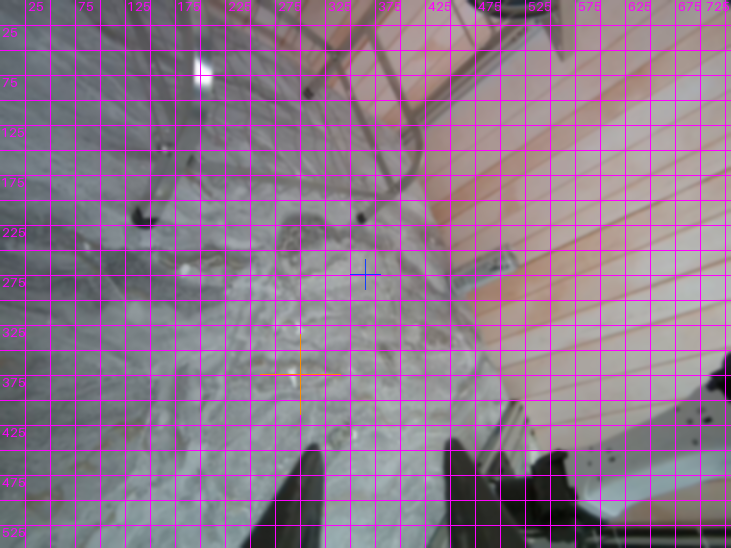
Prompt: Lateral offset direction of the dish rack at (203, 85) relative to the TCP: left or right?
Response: Left

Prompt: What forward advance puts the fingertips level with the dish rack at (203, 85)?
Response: Roughly 15.1 cm

